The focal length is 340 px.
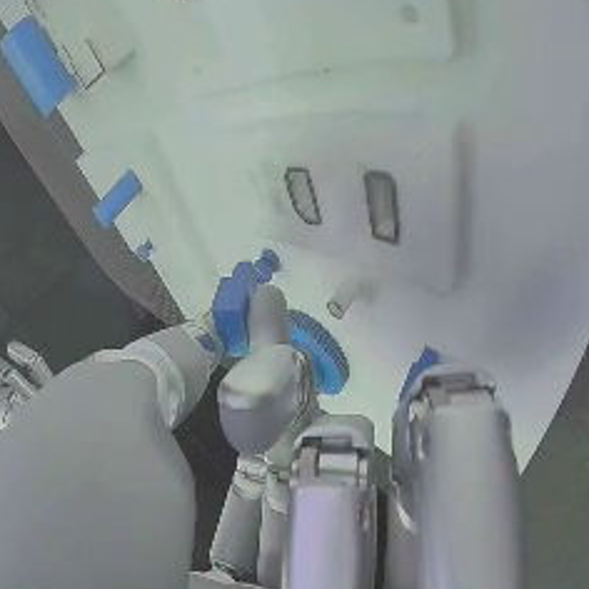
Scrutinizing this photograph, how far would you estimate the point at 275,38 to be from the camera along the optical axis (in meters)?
0.105

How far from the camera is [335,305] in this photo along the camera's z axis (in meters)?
0.165

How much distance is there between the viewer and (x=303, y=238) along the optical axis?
16.5 centimetres

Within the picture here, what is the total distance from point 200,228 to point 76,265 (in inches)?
41.65

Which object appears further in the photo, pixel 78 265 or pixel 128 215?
pixel 78 265

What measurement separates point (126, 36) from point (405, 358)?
197 millimetres

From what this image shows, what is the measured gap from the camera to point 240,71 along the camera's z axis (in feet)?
0.401

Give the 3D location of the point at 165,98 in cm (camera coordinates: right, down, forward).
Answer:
(-6.4, -8.9, 16.9)

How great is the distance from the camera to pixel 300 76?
112 millimetres

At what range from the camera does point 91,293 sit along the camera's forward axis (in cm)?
110.1

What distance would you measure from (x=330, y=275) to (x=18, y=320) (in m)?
1.198

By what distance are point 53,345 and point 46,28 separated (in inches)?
46.25

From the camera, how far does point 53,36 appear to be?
0.164m

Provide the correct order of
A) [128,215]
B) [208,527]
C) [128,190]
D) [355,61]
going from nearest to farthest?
[355,61], [128,190], [128,215], [208,527]

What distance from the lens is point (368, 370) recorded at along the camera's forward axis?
21.3 centimetres

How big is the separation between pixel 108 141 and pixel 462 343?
26.7cm

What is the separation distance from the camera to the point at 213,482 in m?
0.820

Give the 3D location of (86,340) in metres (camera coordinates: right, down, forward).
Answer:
(-0.796, 0.120, 1.131)

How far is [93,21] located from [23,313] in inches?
45.01

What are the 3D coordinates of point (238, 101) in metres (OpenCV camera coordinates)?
(-0.021, -0.068, 0.142)

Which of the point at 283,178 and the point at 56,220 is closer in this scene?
the point at 283,178

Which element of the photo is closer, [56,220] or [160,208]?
[160,208]

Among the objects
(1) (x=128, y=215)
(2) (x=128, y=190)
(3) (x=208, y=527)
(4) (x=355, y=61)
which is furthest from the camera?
(3) (x=208, y=527)
